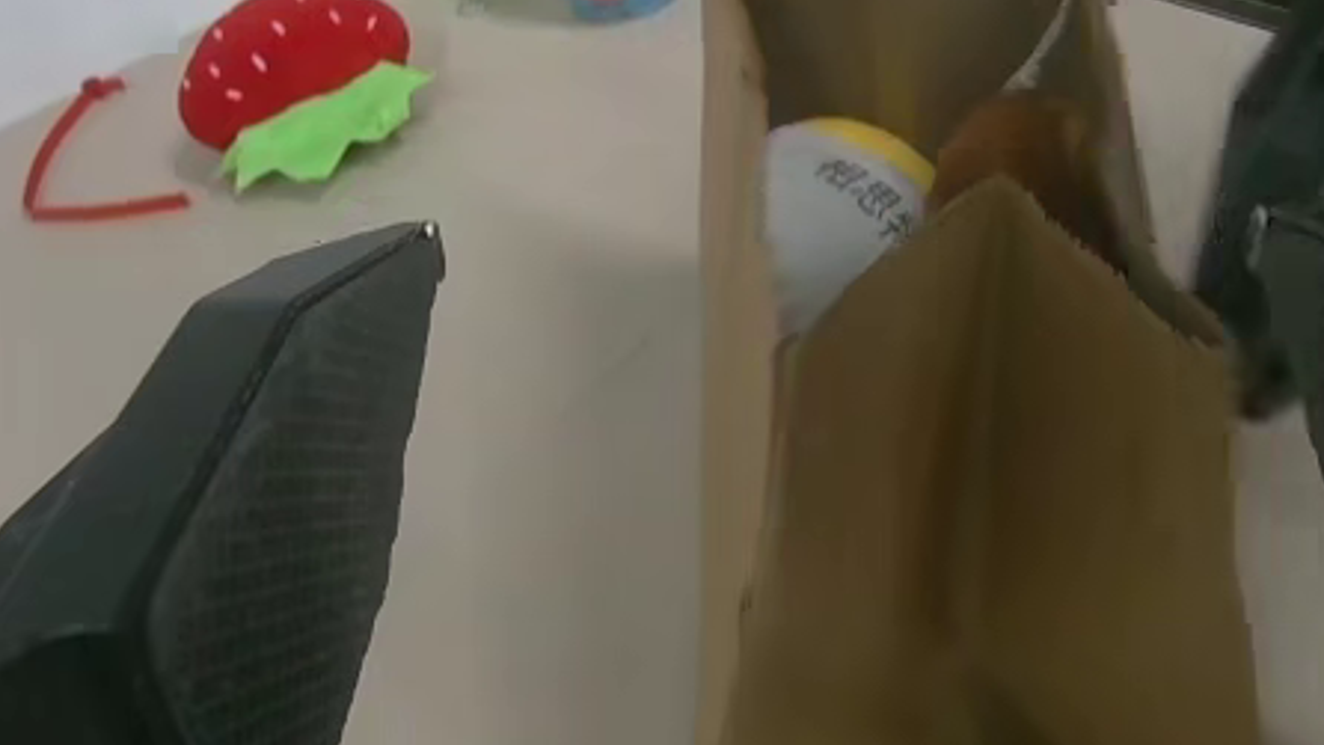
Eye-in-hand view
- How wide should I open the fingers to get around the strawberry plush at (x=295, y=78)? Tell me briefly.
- roughly 3.6 inches
